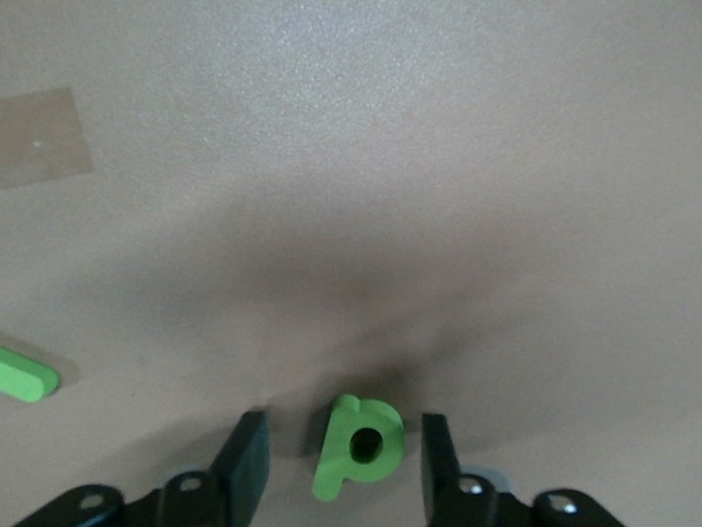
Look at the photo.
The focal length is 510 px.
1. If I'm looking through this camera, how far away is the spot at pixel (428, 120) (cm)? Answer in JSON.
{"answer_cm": 14.5}
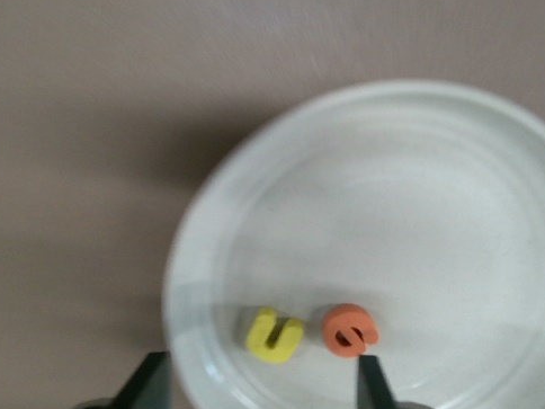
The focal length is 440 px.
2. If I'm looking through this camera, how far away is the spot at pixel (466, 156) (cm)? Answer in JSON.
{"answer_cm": 18.7}
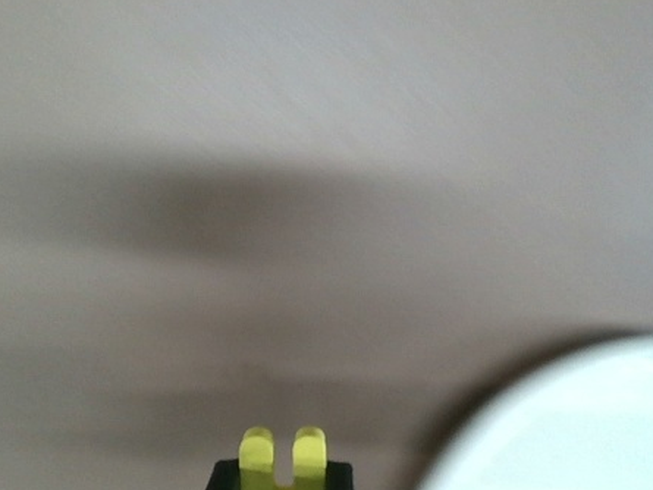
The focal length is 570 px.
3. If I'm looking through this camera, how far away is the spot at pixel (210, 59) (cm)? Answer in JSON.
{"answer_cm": 20.2}
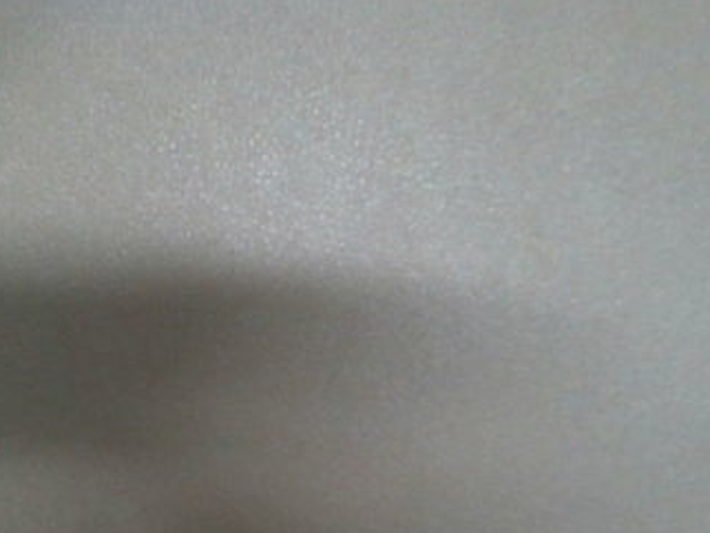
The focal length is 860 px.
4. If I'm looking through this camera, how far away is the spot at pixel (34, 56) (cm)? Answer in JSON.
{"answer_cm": 14.8}
